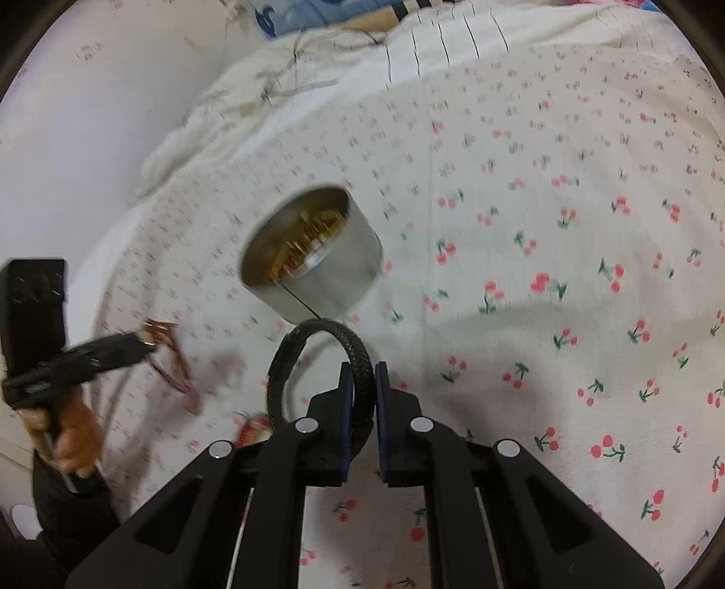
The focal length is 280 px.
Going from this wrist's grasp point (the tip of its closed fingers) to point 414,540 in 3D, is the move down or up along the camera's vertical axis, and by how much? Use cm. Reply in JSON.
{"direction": "down", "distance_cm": 7.0}

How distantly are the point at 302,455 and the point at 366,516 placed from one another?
7.8 centimetres

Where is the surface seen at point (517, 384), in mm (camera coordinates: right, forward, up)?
(68, 107, -35)

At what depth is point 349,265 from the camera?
172 millimetres

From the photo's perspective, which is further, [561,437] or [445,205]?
[445,205]

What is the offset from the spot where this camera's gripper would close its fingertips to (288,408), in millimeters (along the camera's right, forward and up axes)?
(-50, 38, -31)

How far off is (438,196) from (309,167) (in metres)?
0.200

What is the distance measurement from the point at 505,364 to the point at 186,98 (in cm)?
112.5

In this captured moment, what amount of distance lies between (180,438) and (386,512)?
0.210 metres

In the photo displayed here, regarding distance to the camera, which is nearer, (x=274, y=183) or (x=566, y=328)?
(x=566, y=328)

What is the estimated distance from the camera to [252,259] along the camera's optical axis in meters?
0.207

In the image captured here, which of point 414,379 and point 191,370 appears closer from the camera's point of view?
point 414,379

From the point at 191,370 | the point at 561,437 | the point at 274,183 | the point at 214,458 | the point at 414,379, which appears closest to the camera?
the point at 214,458

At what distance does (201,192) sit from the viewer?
0.507 meters

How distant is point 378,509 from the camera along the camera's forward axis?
11.0cm

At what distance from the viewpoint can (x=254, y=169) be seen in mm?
413

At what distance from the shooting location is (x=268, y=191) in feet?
1.077

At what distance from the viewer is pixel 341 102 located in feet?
1.284

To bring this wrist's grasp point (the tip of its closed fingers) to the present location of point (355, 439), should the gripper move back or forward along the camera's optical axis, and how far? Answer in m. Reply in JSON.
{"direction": "back", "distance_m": 0.020}

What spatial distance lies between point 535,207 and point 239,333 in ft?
0.787

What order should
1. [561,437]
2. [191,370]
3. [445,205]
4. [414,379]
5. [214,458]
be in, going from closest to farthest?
[214,458], [561,437], [414,379], [445,205], [191,370]

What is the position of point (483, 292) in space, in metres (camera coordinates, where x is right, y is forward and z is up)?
(0.060, 0.132, 0.006)

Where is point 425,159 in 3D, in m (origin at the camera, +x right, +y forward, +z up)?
(0.052, 0.210, 0.123)

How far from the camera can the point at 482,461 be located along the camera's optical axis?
0.067 metres

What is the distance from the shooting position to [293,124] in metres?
0.436

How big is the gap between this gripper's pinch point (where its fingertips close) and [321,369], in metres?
0.049

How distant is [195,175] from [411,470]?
720mm
